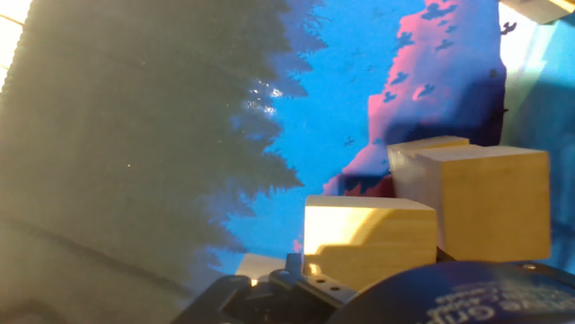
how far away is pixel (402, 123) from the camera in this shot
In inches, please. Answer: 15.5
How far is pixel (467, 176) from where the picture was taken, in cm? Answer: 22.5
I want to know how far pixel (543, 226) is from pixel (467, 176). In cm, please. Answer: 5.0
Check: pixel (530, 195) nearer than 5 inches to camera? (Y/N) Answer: N
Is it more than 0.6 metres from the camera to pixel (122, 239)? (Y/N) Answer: N
